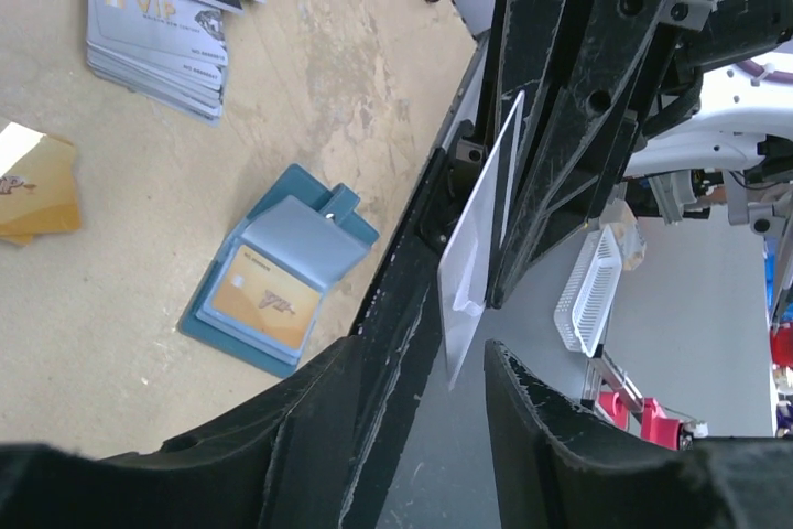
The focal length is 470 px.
Would moving the gripper 10cm in its pointing direction leave it still before the tucked card at x=267, y=294? Reply YES or NO.
YES
What's the sideways correction so the jaws line up with the grey cards at x=160, y=45? I need it in centimeters. Positive means right.
-19.1
If the gripper moves 30cm in the direction it points, is it still short of the gold card at x=20, y=187, or not? Reply YES or NO.
NO
whats the distance to the holder at x=300, y=179 from the gripper fingers
I need it in centimeters.
27.2
would 10cm of forward travel leave the gripper short of the grey cards at x=160, y=45
Reply YES or NO.
YES
